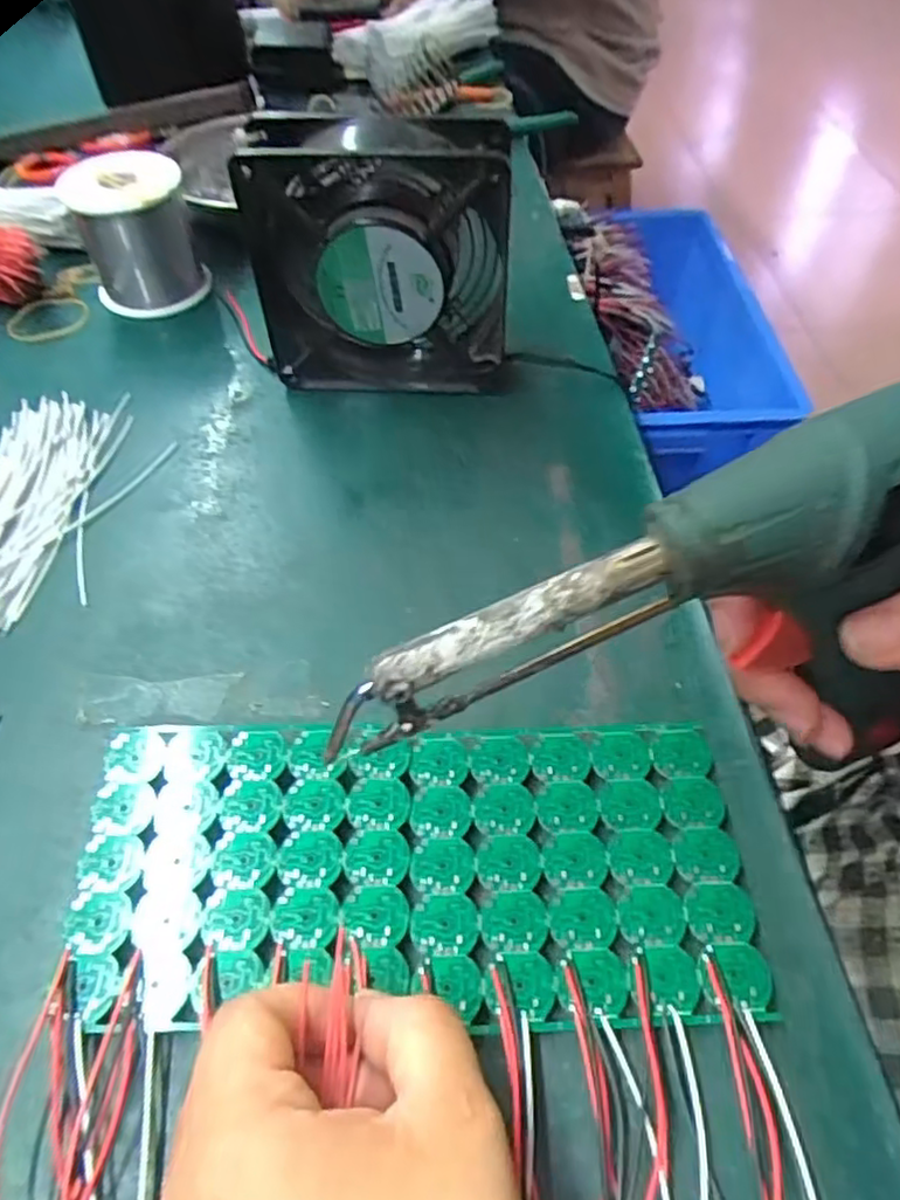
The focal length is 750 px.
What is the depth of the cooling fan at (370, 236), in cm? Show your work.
Endpoints: (230, 182), (511, 182)
Real size ≈ 13.6 cm
Size in the image = 511 - 230 = 281 px
Depth = focal length * real size / size in the image = 750 * 13.6 / 281 = 36.3 cm
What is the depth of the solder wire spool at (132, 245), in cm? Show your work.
Endpoints: (110, 153), (158, 318)
Real size ≈ 9.9 cm
Size in the image = sqrt((158 - 110)^2 + (318 - 153)^2) = 172 px
Depth = focal length * real size / size in the image = 750 * 9.9 / 172 = 43.2 cm
